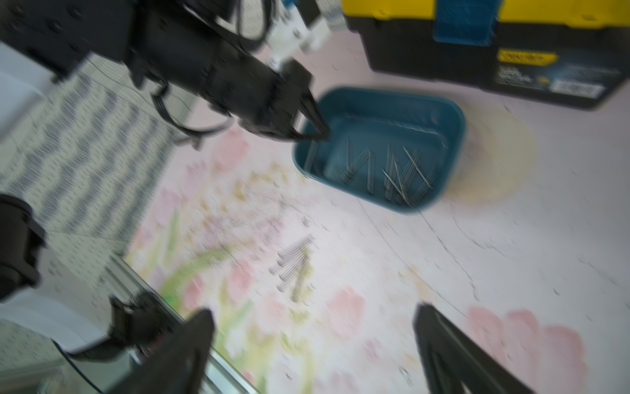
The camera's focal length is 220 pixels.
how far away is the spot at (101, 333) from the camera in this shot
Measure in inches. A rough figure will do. 14
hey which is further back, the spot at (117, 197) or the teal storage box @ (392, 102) spot at (117, 197)
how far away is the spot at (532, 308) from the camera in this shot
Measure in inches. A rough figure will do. 10
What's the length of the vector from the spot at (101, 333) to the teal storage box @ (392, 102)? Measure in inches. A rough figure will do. 23
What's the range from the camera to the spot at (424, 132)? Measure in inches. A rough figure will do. 14
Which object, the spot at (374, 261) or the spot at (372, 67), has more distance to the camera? spot at (372, 67)
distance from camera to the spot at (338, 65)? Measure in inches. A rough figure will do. 20
